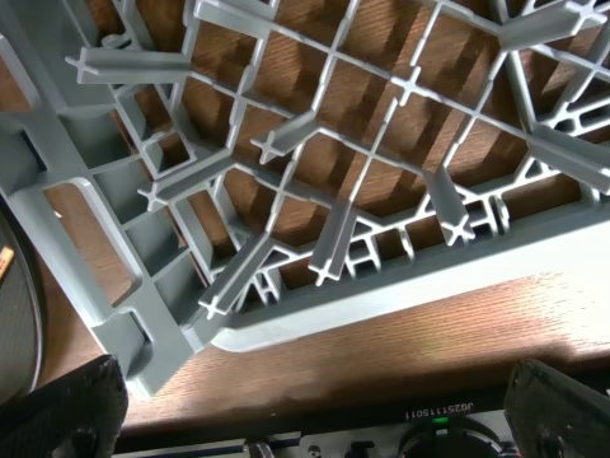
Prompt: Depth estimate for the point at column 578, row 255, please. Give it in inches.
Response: Roughly 8.1 in.

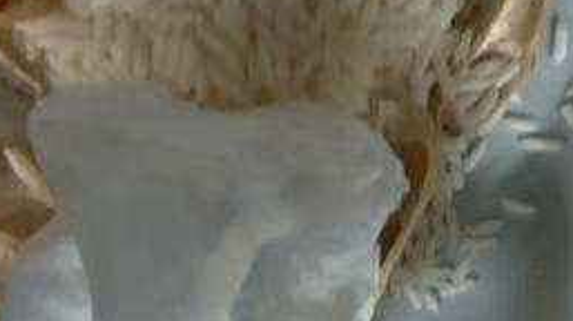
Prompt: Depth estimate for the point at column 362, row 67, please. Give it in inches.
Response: Roughly 3.9 in.

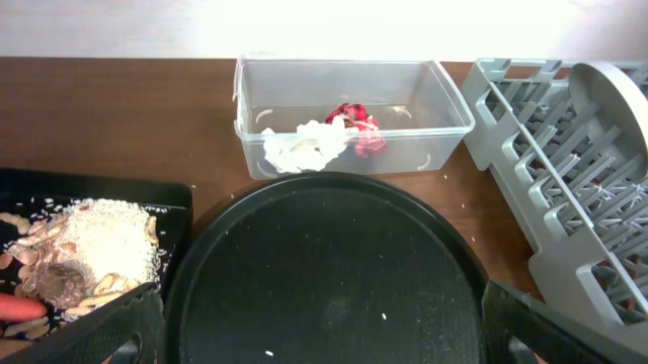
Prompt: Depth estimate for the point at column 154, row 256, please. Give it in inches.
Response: Roughly 15.1 in.

